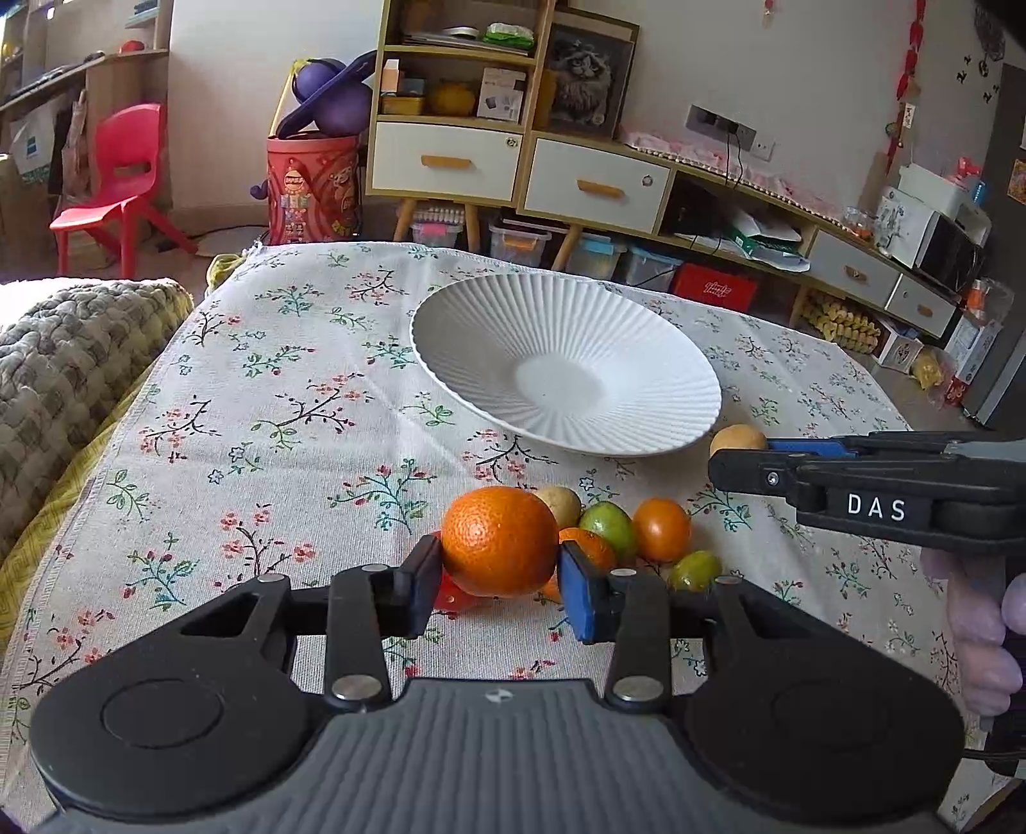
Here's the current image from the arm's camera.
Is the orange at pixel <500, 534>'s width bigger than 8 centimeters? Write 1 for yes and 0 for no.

0

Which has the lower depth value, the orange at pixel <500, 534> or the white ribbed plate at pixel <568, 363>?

the orange

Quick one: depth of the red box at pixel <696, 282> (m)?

about 1.314 meters

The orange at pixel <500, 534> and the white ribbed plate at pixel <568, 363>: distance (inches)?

about 9.3 inches

